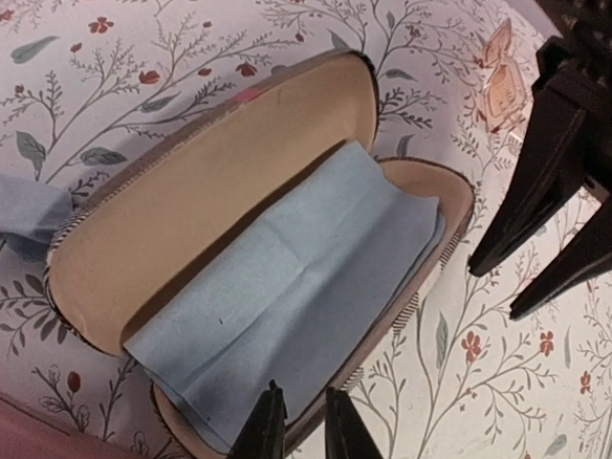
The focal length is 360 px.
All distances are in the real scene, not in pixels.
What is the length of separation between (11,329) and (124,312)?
59 mm

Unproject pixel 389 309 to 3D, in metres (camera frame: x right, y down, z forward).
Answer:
(0.030, 0.029, 0.126)

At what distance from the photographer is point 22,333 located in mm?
109

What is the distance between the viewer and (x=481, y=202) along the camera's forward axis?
212 millimetres

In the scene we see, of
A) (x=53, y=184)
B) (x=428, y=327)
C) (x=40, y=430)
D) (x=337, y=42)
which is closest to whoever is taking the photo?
(x=40, y=430)

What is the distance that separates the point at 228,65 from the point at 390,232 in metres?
0.129

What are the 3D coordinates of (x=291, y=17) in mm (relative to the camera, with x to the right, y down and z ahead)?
(-10, -149, 220)

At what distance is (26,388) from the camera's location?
0.334ft

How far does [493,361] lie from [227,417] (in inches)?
5.79

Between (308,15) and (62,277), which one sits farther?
(308,15)

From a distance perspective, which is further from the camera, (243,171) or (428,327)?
(428,327)

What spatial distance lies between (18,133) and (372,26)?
252 millimetres

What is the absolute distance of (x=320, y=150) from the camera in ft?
0.526

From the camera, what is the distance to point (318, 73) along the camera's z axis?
13.6cm

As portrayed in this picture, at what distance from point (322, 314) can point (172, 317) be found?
0.183ft

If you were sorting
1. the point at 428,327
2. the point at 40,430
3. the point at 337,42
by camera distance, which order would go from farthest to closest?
the point at 337,42
the point at 428,327
the point at 40,430

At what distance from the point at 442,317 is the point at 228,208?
12.0 centimetres

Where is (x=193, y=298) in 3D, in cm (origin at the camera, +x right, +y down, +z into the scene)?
(-3.9, 2.4, 11.9)

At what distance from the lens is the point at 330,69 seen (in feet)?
0.459

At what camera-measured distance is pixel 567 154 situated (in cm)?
10.8

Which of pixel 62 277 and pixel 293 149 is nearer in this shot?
pixel 62 277

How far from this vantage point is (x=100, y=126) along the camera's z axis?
0.150 meters

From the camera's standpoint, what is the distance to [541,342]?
0.625ft
